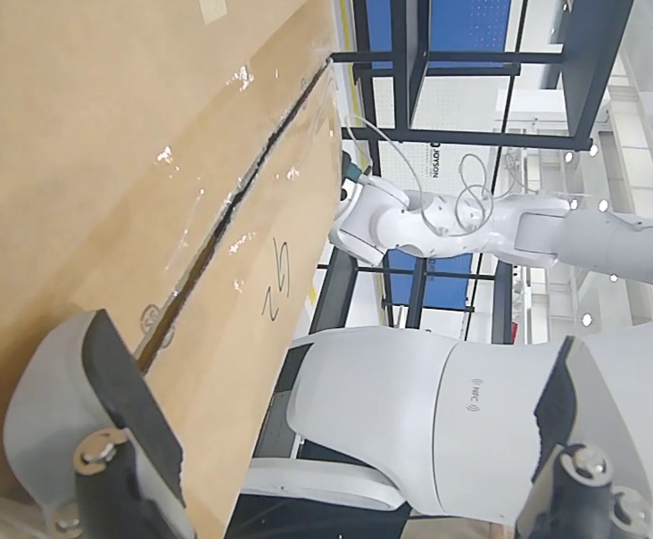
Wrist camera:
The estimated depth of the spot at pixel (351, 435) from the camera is 479 mm.
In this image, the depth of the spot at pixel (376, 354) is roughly 522 mm.
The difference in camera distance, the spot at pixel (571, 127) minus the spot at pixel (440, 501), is 384 mm.
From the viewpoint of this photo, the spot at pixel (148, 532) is 72 mm away.
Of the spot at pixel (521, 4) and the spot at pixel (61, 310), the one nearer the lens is the spot at pixel (61, 310).
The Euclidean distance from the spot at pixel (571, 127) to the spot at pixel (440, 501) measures 742 mm.
